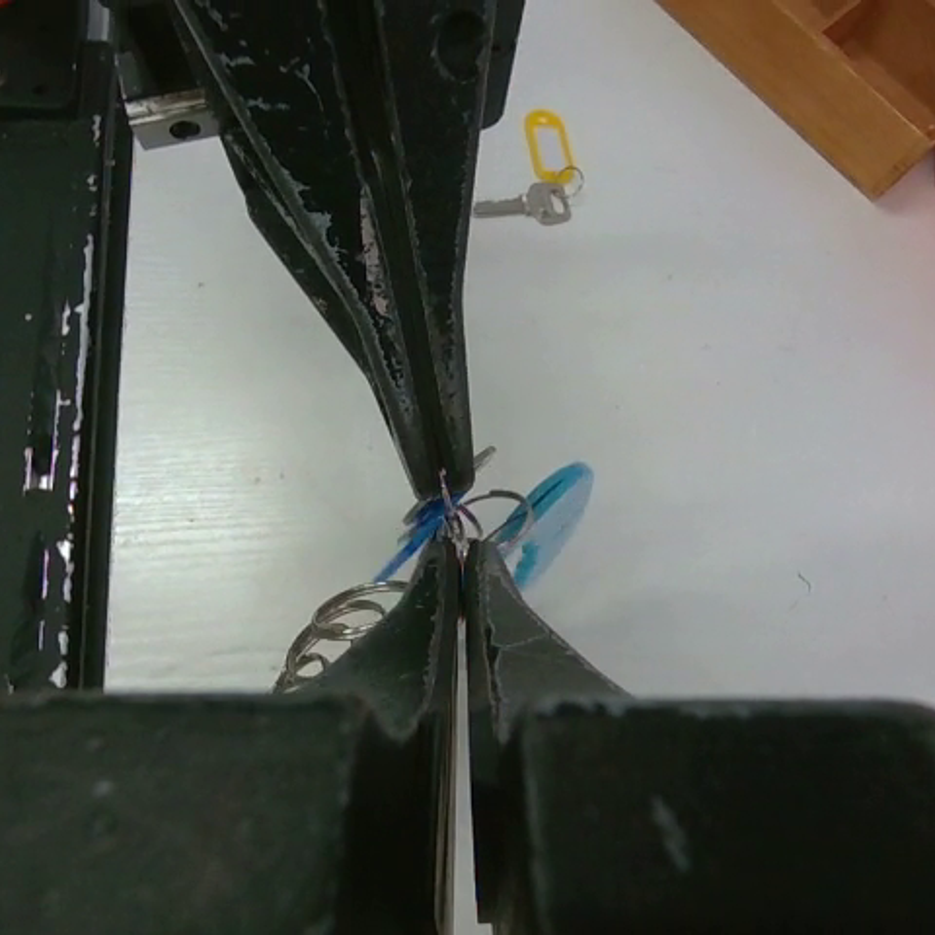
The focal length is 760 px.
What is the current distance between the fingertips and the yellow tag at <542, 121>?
About 33.7 cm.
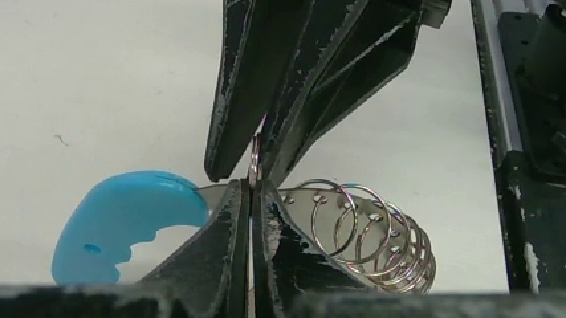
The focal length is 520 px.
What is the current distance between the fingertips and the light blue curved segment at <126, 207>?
About 4.1 cm.
